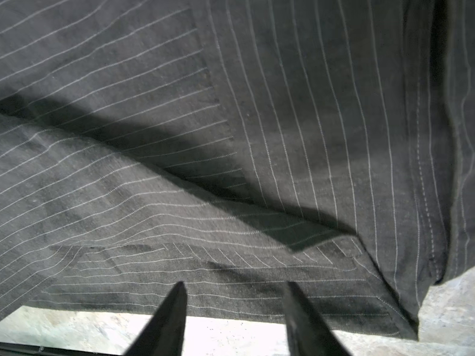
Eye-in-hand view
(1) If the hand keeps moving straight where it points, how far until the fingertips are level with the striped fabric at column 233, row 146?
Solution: 8.0 centimeters
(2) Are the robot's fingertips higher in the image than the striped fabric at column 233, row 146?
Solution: No
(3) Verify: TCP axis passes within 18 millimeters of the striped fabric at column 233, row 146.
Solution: No
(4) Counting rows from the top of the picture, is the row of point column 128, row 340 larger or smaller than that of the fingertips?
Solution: Larger
